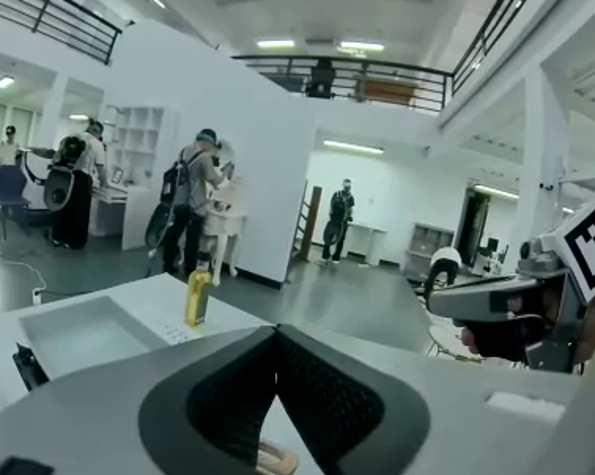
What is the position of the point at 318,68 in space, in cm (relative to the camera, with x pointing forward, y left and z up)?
(382.0, -45.6, 317.7)

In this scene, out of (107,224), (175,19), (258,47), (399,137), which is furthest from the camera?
(258,47)

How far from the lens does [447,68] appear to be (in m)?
4.310

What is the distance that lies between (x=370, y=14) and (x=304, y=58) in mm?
2817

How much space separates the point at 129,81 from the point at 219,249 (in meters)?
3.185

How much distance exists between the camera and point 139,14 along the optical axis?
3874 mm

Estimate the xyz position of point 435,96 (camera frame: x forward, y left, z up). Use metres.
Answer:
(3.503, -2.512, 2.425)

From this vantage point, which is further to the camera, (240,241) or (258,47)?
(258,47)

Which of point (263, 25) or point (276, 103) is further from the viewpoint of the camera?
point (263, 25)

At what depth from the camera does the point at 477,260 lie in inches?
229.99

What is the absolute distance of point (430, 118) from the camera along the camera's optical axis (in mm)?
3364

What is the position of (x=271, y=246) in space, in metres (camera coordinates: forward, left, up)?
(2.684, 0.293, -0.101)

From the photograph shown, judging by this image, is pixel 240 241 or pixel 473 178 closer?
pixel 240 241

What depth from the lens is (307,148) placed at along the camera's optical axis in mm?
2450

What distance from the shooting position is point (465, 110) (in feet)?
7.880

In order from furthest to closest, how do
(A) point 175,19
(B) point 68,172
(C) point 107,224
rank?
1. (A) point 175,19
2. (C) point 107,224
3. (B) point 68,172

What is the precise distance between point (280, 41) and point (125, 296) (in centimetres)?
784.3

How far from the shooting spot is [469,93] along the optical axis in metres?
2.119

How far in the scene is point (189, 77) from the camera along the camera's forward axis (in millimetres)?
2555

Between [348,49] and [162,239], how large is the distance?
6948 mm

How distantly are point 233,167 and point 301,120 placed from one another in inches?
37.21

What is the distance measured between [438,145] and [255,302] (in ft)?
12.164

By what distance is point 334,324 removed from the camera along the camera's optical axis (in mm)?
2272
